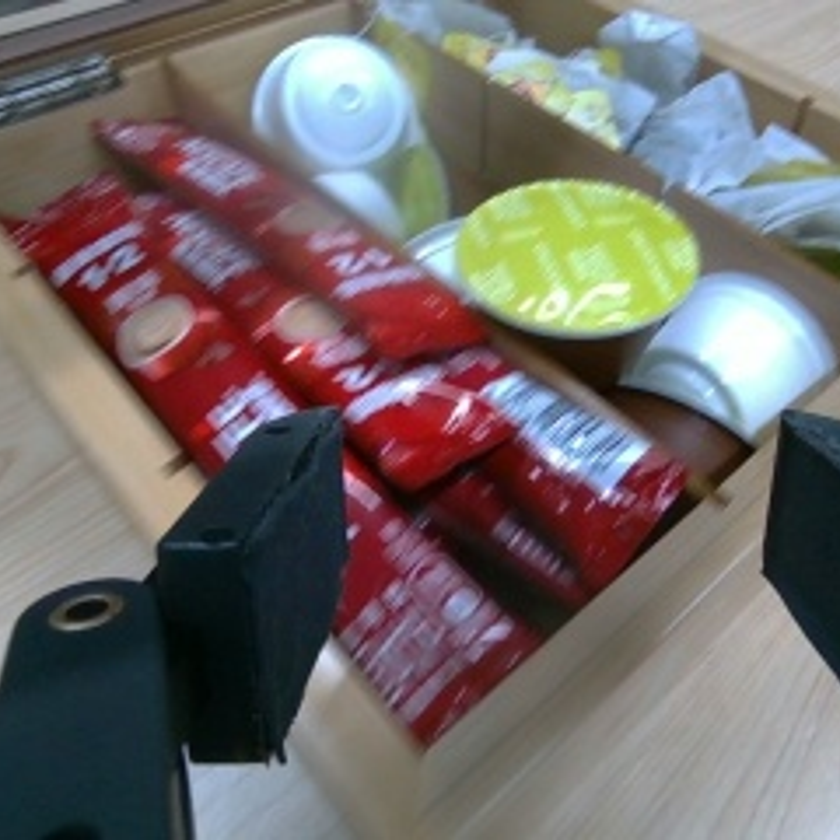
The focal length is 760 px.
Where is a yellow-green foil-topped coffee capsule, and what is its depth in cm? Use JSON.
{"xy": [579, 253], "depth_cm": 16.3}
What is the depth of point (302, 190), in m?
0.19
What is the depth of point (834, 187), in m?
0.19
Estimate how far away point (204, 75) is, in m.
0.24
